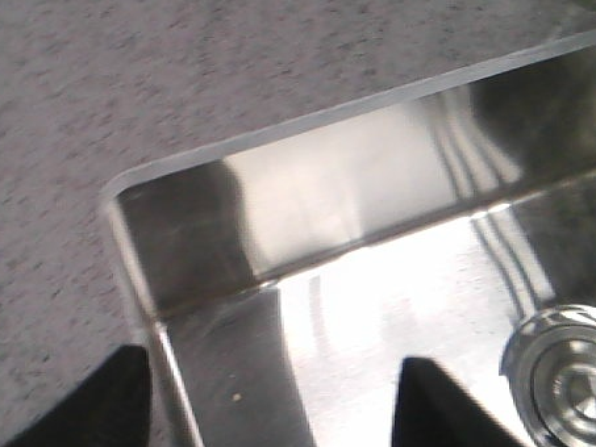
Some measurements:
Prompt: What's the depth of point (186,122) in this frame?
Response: About 12.8 in.

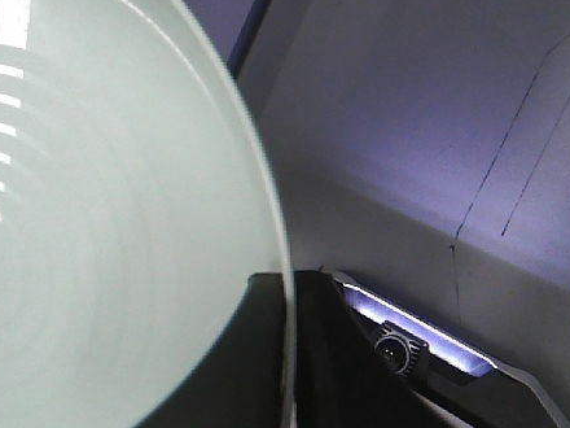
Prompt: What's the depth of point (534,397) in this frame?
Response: About 36.3 in.

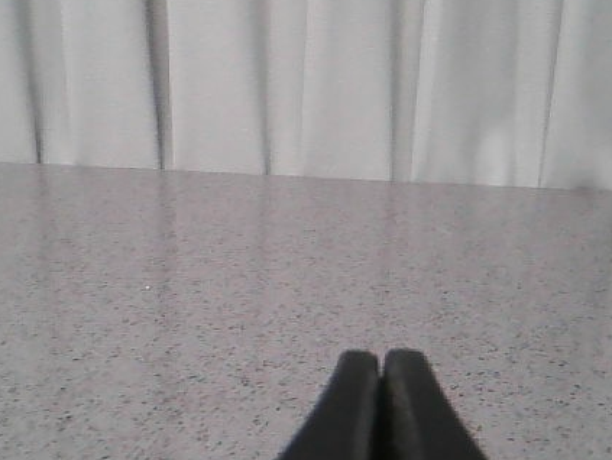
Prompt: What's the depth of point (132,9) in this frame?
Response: About 28.1 in.

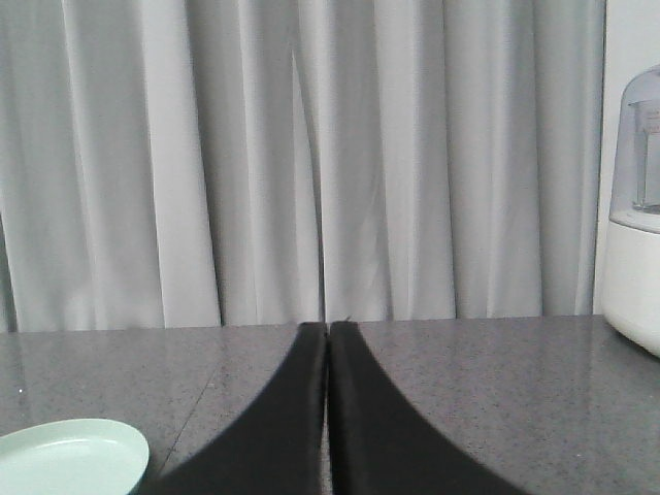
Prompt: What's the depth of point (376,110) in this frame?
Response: About 30.8 in.

